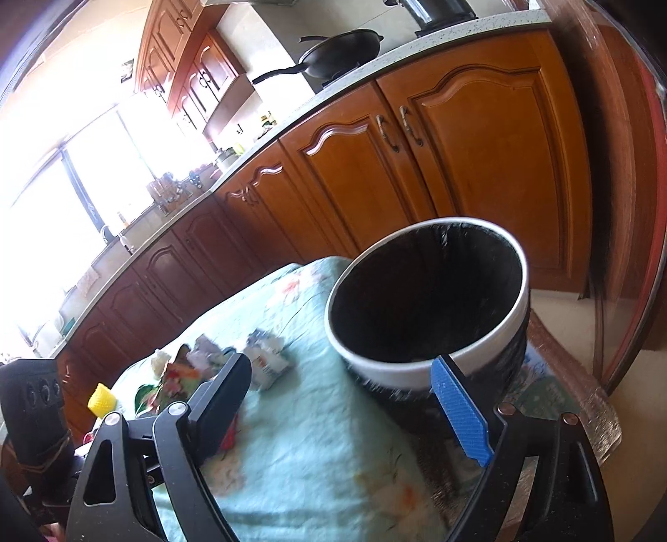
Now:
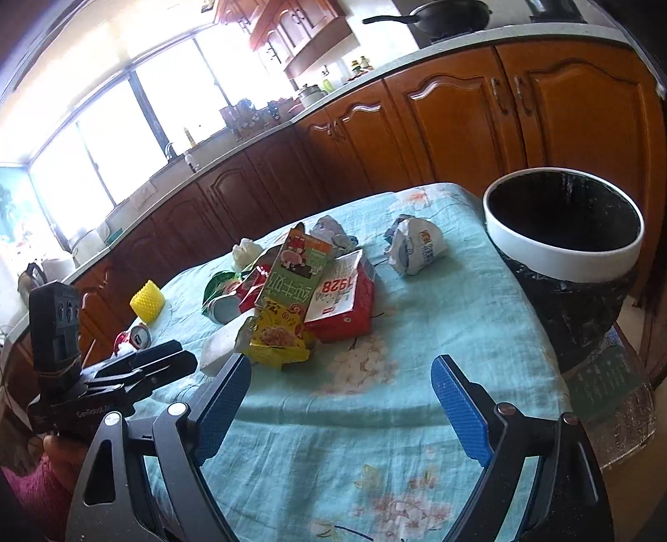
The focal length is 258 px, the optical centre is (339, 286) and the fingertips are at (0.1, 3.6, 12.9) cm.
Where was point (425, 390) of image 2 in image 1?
[259, 500]
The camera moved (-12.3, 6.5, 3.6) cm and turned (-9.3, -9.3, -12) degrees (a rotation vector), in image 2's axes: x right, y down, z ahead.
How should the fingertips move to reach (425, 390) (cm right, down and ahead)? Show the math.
In image 1: (259, 500)
Lens distortion: too large to triangulate
Estimated depth ≈ 14.6 cm
Right of the camera ≈ 5.4 cm
Down from the camera ≈ 6.5 cm
Offset = (right, down, depth) - fingertips = (5.4, 6.5, 14.6) - (0.1, 3.6, 12.9) = (5.3, 2.9, 1.7) cm
Would closing now pinch that exact spot? no
